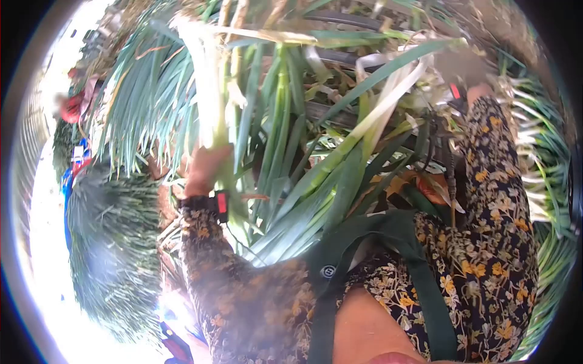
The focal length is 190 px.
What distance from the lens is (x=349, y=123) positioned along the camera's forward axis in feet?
1.425

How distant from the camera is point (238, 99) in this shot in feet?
1.372

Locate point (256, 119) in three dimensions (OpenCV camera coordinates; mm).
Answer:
(-121, -193, 504)

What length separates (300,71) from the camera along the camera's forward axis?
0.441 meters

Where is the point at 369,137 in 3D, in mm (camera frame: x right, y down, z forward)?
(153, -108, 377)

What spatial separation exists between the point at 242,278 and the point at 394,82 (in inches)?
21.06

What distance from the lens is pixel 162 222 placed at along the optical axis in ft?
3.544

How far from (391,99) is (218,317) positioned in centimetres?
50.6

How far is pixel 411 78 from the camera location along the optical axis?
1.021 feet

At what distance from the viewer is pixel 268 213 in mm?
433

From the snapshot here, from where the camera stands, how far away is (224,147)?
0.361 meters

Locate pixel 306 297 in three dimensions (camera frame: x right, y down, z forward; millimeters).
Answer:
(10, 146, 214)

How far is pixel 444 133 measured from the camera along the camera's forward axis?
0.322m

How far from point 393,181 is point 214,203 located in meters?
0.486

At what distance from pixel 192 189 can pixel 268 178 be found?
193 millimetres

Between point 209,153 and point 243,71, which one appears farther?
point 243,71

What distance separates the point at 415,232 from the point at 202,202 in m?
0.393

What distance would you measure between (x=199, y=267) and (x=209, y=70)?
1.262 ft

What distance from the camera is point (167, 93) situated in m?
0.498
